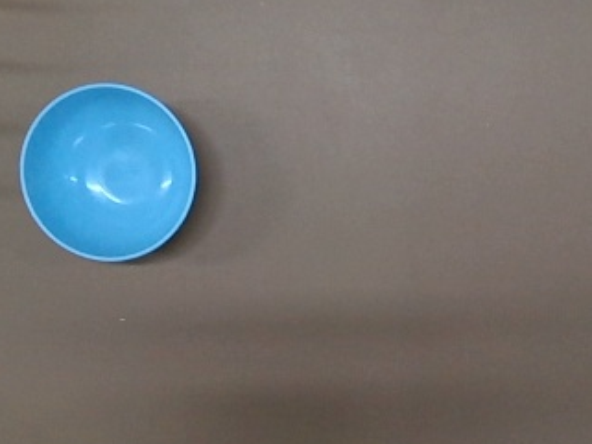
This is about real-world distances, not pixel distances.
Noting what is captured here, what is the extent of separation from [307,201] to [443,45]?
0.556 ft

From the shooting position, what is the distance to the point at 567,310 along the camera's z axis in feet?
1.92

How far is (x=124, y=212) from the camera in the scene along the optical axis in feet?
1.95

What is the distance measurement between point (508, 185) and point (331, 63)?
17.6cm

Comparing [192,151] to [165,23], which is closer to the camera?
[192,151]

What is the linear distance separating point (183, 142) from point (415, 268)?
21.4 centimetres

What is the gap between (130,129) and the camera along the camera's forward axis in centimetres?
58.5

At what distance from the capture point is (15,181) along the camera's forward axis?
24.13 inches

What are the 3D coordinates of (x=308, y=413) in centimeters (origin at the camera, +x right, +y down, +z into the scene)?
(1.1, 16.4, 60.7)

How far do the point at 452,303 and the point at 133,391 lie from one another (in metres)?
0.28

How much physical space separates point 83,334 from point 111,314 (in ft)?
0.10

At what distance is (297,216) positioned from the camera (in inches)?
23.48

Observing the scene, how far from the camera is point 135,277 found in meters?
0.61

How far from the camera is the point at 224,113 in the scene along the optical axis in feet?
1.95

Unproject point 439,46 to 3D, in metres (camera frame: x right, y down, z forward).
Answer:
(0.117, -0.142, 0.578)

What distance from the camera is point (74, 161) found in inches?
23.00

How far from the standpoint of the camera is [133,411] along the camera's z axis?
0.62 meters

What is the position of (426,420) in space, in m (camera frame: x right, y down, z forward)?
(0.112, 0.170, 0.599)

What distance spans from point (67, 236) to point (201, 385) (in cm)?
16.7
